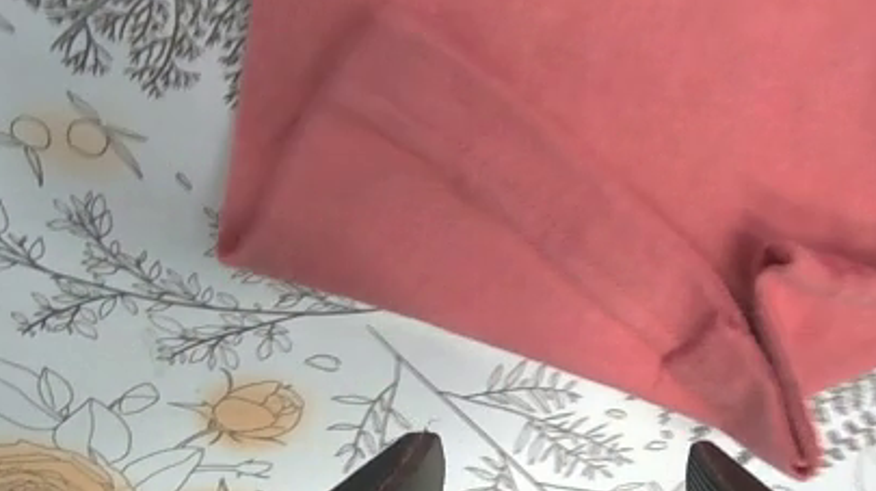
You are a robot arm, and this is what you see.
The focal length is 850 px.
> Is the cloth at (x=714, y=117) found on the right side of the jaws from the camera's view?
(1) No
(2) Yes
2
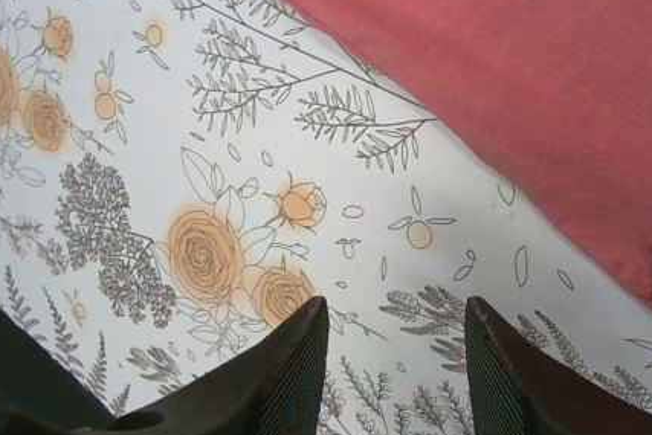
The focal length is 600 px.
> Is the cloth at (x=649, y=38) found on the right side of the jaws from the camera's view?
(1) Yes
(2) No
1
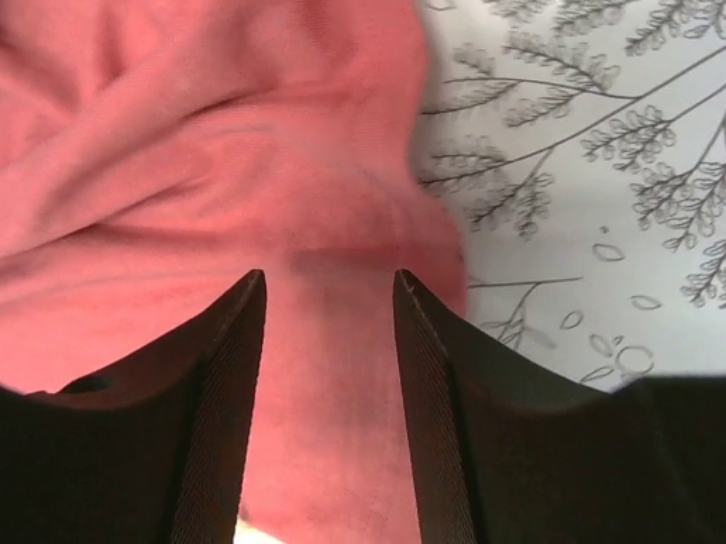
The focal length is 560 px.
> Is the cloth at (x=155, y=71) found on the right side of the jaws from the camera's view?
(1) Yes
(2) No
2
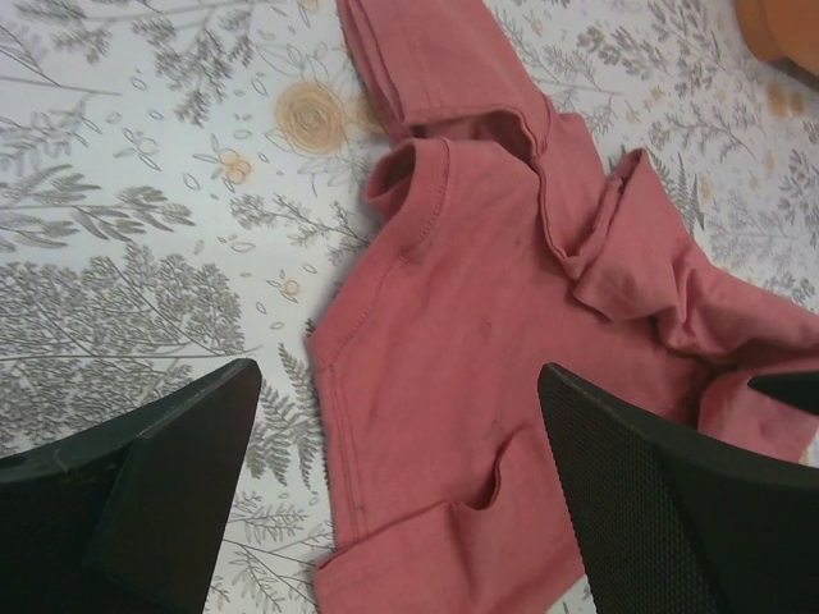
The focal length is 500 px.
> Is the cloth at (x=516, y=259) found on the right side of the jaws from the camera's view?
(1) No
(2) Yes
2
